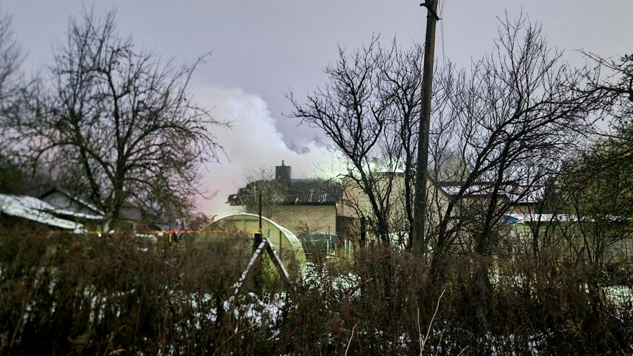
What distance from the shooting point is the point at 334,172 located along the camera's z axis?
870 cm

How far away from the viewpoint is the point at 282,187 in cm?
2780

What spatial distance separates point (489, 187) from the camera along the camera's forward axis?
737cm

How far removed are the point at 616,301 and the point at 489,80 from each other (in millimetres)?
4949

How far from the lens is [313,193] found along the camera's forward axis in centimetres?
2841

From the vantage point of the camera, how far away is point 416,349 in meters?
3.94

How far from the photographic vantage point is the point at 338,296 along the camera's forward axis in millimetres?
4215

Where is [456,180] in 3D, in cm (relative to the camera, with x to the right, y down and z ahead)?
(243, 5, 831)

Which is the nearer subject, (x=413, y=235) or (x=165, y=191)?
(x=165, y=191)

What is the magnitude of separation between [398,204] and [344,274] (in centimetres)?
389

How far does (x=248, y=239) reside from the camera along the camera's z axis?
3.73m

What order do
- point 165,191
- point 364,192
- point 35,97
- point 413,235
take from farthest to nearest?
1. point 364,192
2. point 413,235
3. point 165,191
4. point 35,97

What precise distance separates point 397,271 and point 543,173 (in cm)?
421

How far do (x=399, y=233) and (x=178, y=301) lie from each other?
4.46 metres

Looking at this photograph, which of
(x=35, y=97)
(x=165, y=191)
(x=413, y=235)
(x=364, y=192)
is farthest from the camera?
(x=364, y=192)

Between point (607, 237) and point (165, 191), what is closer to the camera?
point (165, 191)

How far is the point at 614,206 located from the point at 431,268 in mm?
3839

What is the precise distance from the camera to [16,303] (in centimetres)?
289

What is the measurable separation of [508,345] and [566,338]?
1.48ft

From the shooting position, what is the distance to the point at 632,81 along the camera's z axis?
6.30 m

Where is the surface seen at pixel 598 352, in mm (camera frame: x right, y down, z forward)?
(2318, 1437, 3943)

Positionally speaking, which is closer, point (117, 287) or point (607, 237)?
point (117, 287)

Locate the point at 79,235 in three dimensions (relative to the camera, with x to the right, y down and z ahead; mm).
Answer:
(-1314, 320, 2656)
